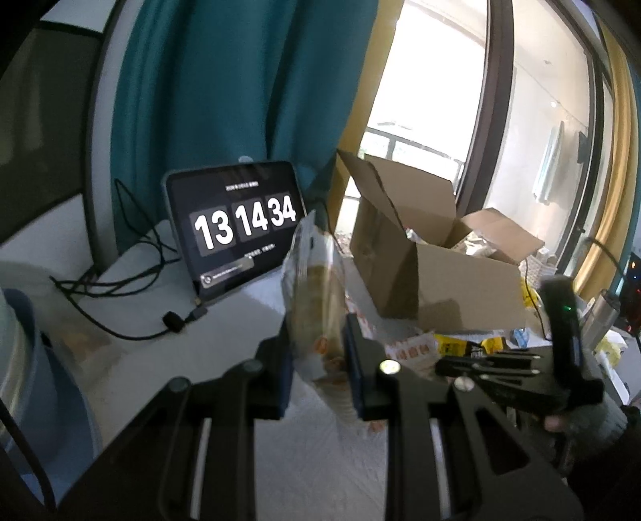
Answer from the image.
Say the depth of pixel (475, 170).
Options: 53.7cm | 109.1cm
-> 53.7cm
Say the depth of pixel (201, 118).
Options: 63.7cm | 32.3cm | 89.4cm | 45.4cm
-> 32.3cm
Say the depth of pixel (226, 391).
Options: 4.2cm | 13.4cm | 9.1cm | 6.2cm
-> 6.2cm
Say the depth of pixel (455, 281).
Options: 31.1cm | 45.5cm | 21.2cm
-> 31.1cm
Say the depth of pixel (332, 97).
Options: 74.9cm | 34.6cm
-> 34.6cm
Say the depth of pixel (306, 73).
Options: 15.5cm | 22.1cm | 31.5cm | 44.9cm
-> 31.5cm
